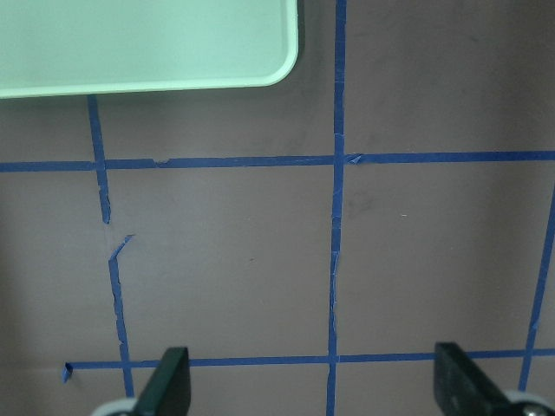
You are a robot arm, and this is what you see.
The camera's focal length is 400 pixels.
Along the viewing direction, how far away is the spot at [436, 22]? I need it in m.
0.377

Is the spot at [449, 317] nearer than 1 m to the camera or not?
yes

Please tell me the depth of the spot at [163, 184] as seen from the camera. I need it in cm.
41.3

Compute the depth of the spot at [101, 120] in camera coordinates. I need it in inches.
15.5

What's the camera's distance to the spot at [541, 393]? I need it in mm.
496

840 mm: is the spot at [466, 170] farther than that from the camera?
no

